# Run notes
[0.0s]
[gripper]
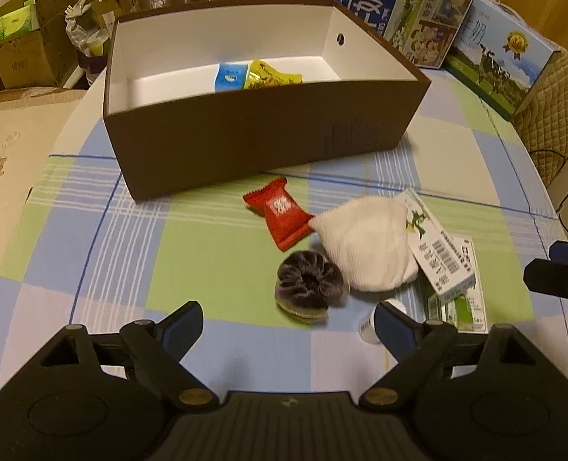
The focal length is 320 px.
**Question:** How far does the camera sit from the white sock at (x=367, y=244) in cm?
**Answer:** 26.2 centimeters

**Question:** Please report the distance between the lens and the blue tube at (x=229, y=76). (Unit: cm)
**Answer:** 43.1 centimeters

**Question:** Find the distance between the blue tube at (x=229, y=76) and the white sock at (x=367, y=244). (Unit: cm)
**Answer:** 33.3 centimeters

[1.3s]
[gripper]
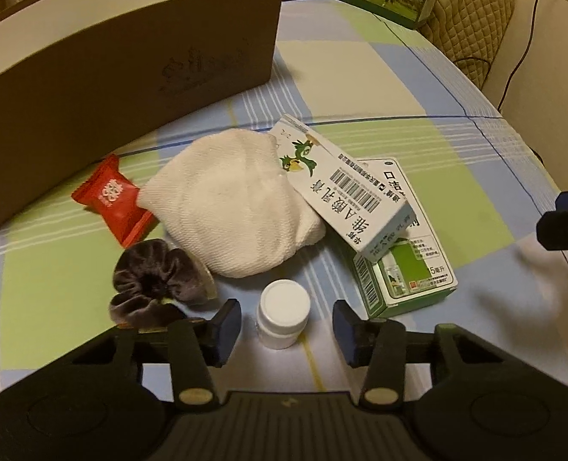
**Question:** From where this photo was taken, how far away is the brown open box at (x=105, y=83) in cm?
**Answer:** 18.9 centimeters

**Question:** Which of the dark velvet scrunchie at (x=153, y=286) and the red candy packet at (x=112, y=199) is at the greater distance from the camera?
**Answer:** the red candy packet

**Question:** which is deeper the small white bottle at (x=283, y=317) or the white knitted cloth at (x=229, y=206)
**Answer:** the white knitted cloth

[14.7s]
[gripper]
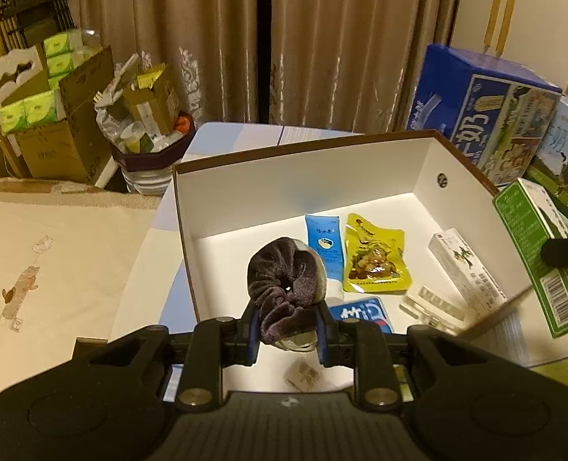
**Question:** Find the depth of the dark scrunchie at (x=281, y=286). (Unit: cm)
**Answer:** 14.2 centimeters

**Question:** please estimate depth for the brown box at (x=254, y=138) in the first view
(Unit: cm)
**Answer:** 29.9 centimeters

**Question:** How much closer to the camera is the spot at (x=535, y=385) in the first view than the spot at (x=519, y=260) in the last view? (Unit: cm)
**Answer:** 24.3 centimeters

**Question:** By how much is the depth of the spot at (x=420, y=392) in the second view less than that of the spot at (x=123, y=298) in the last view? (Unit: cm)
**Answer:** 15.8 centimeters

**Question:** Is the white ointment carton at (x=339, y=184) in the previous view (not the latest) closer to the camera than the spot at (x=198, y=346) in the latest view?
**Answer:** no

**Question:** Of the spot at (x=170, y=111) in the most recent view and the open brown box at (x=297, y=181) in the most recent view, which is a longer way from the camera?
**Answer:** the spot at (x=170, y=111) in the most recent view

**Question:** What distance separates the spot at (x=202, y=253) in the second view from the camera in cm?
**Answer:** 17.3 centimeters

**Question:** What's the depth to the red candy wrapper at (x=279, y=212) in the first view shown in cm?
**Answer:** 30.6 centimeters

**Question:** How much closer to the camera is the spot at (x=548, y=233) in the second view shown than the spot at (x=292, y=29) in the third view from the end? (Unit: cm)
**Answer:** 32.8 centimeters

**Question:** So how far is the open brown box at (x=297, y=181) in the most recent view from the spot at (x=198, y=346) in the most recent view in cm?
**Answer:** 30.7 centimeters

